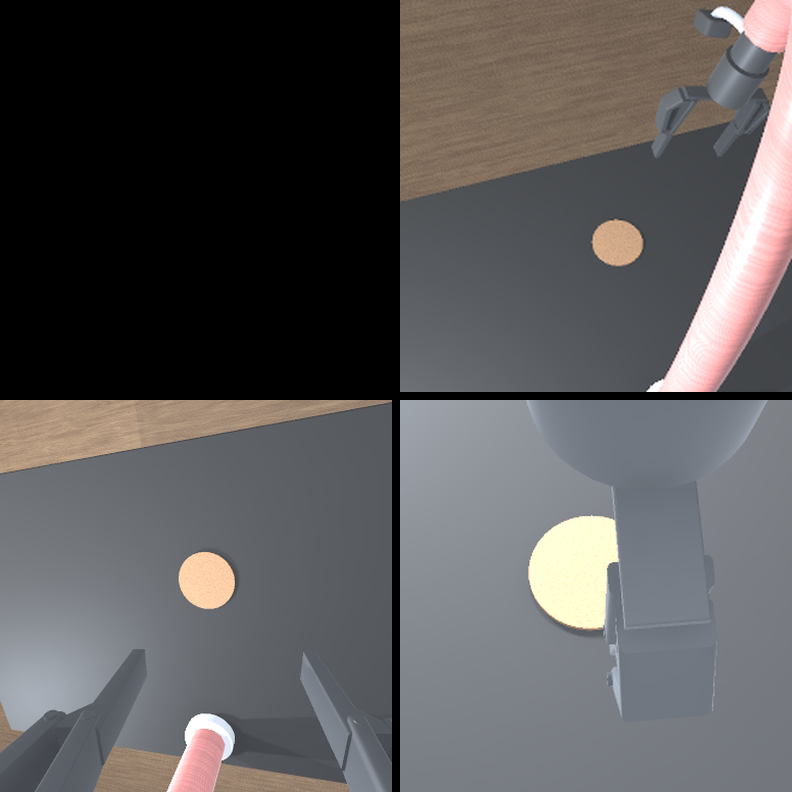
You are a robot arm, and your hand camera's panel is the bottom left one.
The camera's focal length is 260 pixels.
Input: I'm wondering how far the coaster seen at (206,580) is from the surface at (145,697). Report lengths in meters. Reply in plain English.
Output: It's about 0.270 meters.
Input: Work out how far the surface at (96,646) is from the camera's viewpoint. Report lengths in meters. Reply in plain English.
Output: Depth: 0.512 meters.
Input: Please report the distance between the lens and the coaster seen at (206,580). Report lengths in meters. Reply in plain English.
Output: The depth is 0.393 meters.
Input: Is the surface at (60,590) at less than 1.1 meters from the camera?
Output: yes
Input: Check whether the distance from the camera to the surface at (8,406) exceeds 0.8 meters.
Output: yes
